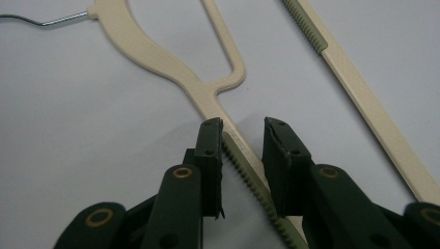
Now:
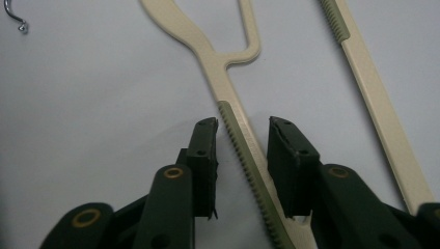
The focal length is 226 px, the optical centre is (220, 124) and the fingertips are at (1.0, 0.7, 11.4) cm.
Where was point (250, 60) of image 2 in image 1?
[238, 84]
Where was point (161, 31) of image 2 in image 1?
[138, 68]
